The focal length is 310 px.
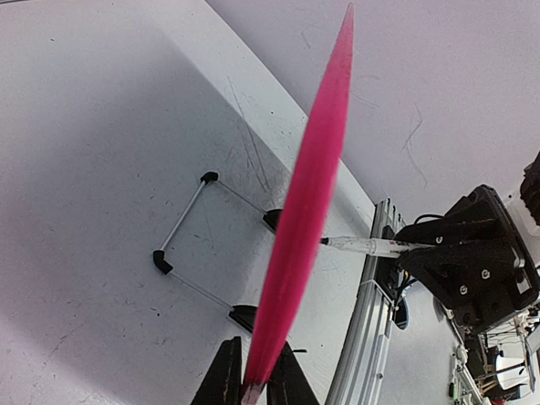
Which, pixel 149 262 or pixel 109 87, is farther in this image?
pixel 109 87

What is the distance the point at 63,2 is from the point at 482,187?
1.875 ft

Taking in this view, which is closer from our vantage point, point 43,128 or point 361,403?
point 43,128

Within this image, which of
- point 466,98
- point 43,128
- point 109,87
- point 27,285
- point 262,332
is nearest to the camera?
point 262,332

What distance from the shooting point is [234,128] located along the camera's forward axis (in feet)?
1.603

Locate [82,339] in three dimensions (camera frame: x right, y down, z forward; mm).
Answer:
(-152, 115, 206)

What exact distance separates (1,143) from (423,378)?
82.7 centimetres

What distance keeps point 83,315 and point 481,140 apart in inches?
31.50

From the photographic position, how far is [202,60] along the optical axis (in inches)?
20.25

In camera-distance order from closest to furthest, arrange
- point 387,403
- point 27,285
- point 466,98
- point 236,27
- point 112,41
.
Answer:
point 27,285 < point 112,41 < point 387,403 < point 466,98 < point 236,27

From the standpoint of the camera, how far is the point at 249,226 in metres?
0.409

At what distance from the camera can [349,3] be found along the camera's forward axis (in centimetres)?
57.9

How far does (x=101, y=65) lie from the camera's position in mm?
341

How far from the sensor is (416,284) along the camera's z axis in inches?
29.23

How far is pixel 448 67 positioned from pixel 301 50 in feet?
1.133

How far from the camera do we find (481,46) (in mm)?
509

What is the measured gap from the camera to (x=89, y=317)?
21.9 centimetres

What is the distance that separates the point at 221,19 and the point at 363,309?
2.320 feet

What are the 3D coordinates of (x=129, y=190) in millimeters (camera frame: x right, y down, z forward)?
(-147, -12, 304)

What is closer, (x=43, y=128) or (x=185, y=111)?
(x=43, y=128)

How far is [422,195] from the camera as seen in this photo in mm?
735

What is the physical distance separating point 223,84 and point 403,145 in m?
0.445

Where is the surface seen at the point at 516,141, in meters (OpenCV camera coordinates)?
(0.589, -0.137, 0.569)
